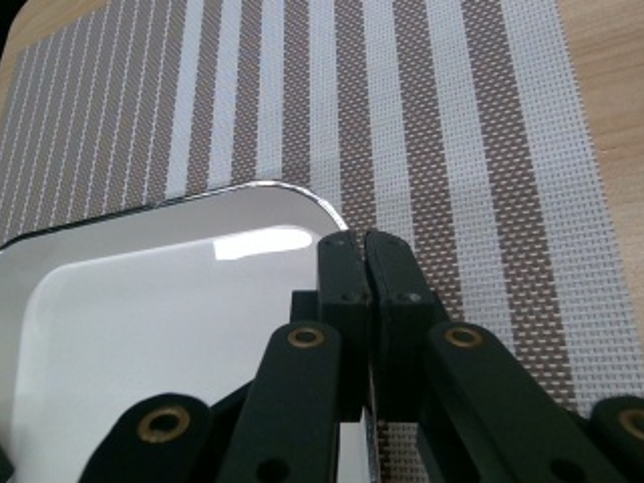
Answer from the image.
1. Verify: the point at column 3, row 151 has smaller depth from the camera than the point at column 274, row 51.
no
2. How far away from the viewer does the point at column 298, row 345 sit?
It's 6.8 centimeters away.
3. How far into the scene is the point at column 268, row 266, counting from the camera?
Approximately 13.3 centimeters.
